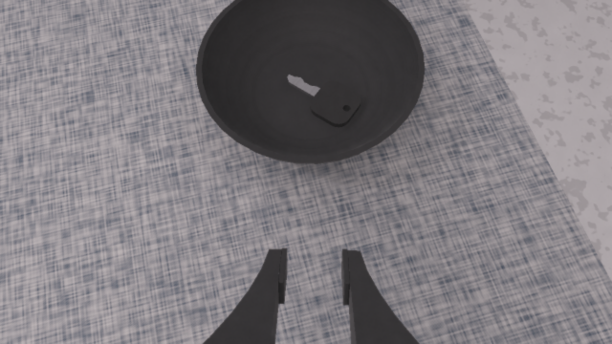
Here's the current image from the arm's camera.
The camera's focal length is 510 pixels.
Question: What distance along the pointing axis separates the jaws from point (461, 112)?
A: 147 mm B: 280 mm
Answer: A

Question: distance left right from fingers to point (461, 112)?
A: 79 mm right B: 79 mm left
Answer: A

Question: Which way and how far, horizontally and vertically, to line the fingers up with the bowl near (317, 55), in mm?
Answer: 0 mm right / 11 mm up.

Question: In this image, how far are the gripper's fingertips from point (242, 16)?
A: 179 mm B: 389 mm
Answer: A

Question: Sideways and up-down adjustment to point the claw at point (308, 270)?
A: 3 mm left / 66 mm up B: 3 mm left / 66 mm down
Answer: B

